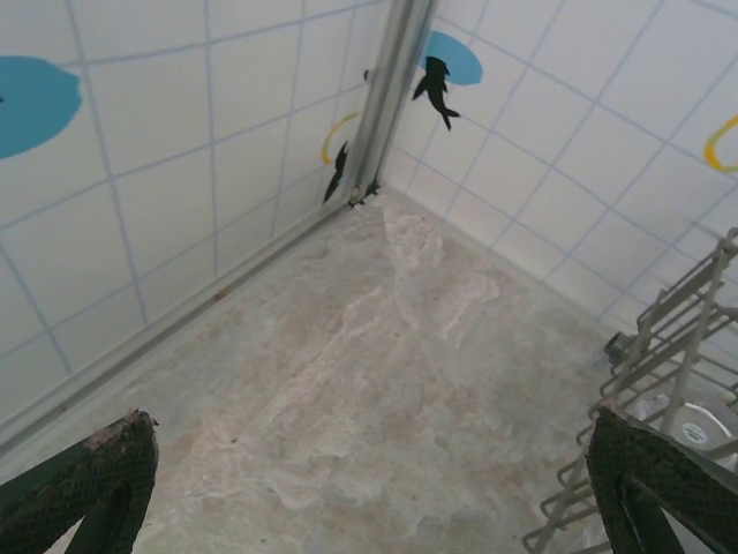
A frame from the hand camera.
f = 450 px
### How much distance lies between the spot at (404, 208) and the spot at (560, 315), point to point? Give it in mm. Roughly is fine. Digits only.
218

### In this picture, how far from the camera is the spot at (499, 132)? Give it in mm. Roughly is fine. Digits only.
481

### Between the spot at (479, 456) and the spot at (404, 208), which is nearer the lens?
spot at (479, 456)

